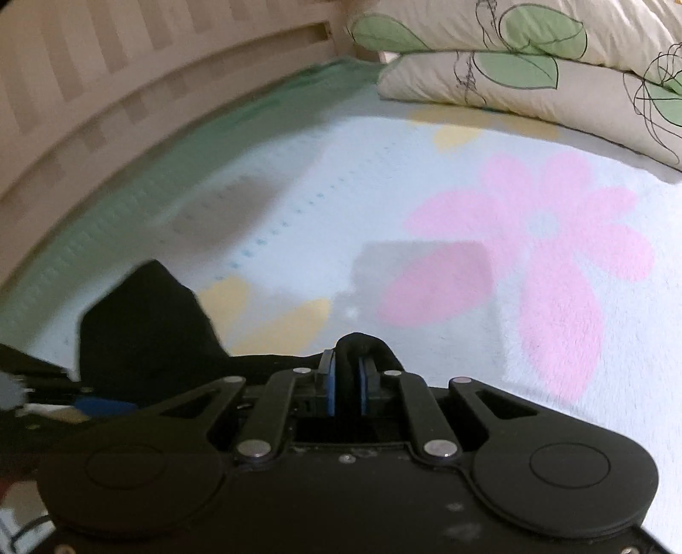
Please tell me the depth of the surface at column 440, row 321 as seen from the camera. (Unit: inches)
approximately 7.8 in
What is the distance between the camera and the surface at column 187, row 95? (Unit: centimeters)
approximately 63.9 cm
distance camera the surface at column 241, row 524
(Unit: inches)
approximately 1.4 in
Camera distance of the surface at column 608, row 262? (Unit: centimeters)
approximately 18.8 cm
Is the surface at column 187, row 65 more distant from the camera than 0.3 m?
yep
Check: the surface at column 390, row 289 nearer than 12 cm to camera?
nope
